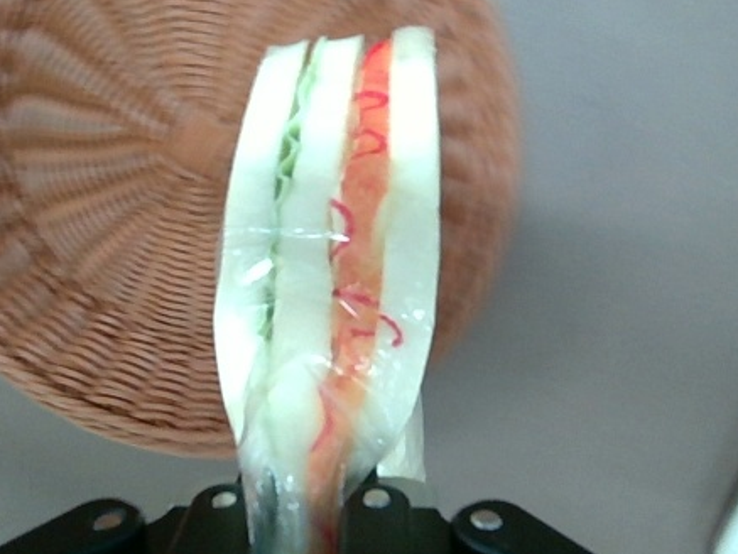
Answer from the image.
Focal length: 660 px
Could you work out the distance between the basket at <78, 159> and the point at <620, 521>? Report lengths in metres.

0.350 m.

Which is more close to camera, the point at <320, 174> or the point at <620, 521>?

The point at <320, 174>.

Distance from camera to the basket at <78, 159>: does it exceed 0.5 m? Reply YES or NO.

NO.

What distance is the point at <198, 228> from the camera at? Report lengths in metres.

0.337 m.

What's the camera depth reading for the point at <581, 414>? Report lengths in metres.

0.354 m.

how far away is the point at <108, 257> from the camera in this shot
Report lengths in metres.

0.346 m.

